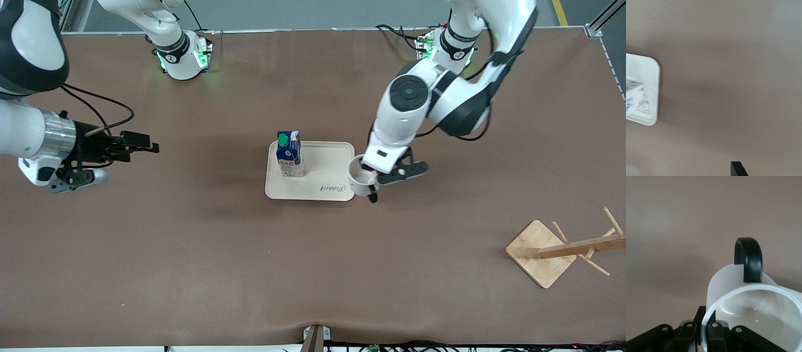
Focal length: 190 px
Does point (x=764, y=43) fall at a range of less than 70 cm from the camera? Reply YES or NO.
YES.
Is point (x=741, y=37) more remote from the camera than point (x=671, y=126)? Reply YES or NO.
NO.
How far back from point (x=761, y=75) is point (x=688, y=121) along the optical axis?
Around 8.5 cm.
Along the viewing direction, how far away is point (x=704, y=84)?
Around 52.1 cm.
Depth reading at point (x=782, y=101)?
Around 48.6 cm.
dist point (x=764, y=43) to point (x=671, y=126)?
Around 35.0 cm.
